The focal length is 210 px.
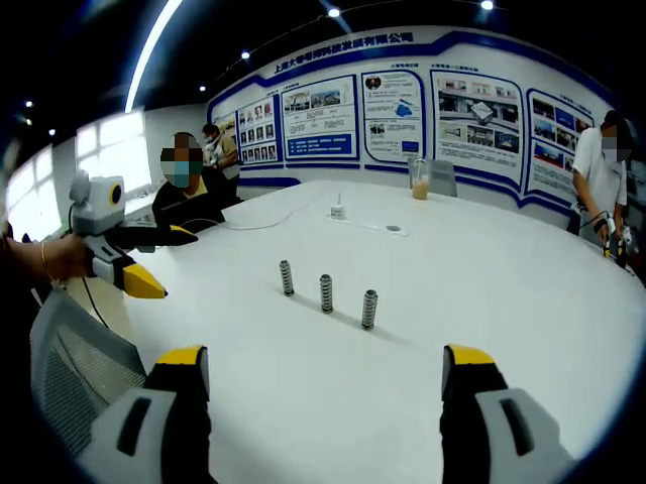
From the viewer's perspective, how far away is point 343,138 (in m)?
2.255

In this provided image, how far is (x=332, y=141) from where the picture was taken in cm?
235.6

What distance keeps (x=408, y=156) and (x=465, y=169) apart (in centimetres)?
62.2

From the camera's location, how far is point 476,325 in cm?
23.1

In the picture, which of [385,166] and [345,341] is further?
[385,166]

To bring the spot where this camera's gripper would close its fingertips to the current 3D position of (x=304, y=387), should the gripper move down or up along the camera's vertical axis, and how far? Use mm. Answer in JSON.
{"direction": "down", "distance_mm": 82}

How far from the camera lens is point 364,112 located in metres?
1.958

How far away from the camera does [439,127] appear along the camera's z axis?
1601 millimetres

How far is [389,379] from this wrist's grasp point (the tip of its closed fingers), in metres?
0.116

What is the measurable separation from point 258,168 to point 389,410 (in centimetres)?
370.8

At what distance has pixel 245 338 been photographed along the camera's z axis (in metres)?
0.245

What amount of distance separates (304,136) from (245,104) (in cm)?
150.6

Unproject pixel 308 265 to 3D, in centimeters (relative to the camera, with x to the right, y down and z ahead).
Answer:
(-3.5, 3.1, 40.2)

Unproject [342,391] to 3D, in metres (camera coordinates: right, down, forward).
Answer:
(0.016, 0.144, 0.180)

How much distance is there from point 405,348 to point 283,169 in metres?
3.192

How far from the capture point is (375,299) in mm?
236

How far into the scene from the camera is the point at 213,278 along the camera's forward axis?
37.0 centimetres

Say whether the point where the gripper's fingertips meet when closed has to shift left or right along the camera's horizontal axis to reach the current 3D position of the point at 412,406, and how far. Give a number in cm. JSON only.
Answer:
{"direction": "right", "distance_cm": 8.0}

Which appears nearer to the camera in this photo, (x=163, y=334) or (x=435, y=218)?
(x=163, y=334)

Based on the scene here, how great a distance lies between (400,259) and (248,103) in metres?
3.739

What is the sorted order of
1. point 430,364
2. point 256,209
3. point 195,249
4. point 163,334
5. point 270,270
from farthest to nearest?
1. point 256,209
2. point 195,249
3. point 270,270
4. point 163,334
5. point 430,364

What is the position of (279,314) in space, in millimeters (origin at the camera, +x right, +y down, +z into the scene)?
(-68, 92, 288)

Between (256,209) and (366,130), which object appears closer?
(256,209)

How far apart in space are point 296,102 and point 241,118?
4.350 feet

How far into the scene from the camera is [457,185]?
1.774 metres

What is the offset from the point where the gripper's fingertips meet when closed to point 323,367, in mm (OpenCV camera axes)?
(-7, 68, 82)

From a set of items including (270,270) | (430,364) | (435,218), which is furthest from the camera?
(435,218)
